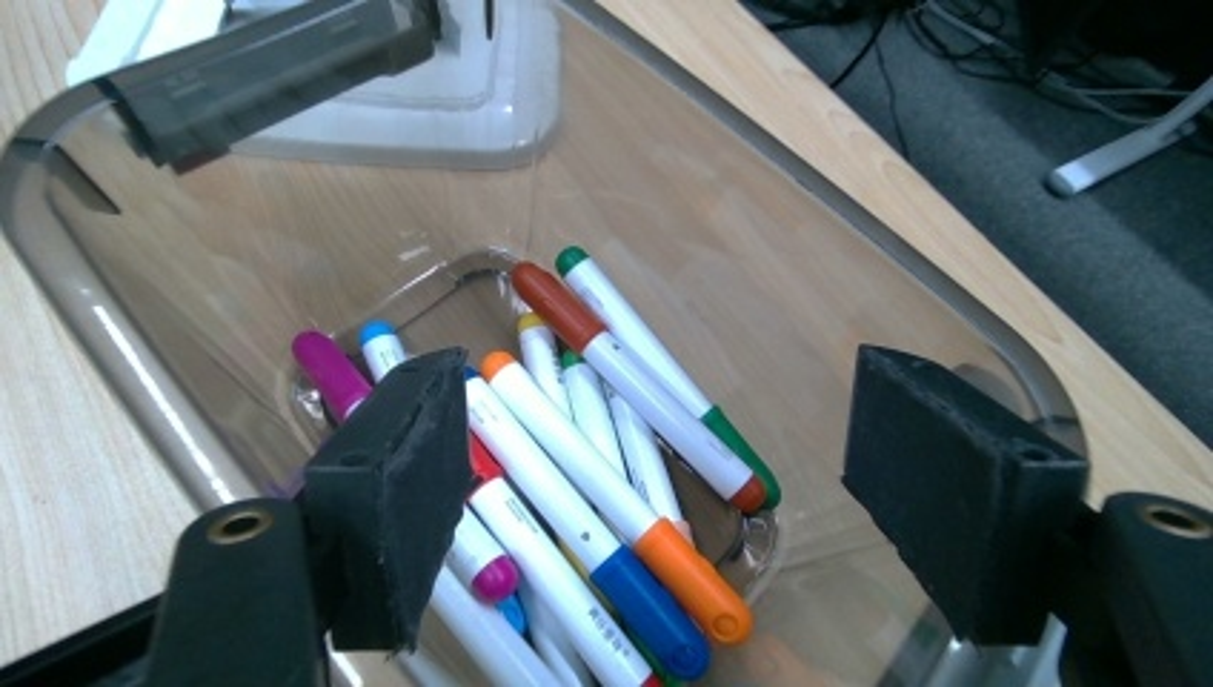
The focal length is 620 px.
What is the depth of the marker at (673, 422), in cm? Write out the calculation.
Physical span ≈ 13.6 cm
Edge pixels: (516, 267), (759, 506)
Apparent span = √((759 - 516)² + (506 - 267)²) = 341 px
Distance from the camera = focal length × physical span / apparent span = 620 × 13.6 / 341 = 24.7 cm
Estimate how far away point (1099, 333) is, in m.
1.236
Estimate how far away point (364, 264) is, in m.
0.287
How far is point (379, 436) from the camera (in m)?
0.073
